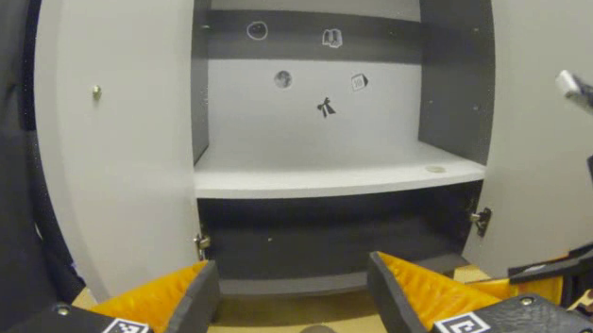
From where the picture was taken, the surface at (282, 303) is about 51.7cm away.
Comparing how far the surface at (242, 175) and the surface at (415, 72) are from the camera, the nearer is the surface at (242, 175).
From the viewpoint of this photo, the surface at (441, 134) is 55.3cm away.
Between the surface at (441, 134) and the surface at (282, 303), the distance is 47.7cm.
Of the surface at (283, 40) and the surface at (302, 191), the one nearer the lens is the surface at (302, 191).
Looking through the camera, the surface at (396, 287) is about 12.3cm away.
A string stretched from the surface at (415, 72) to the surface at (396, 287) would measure 60.3cm.
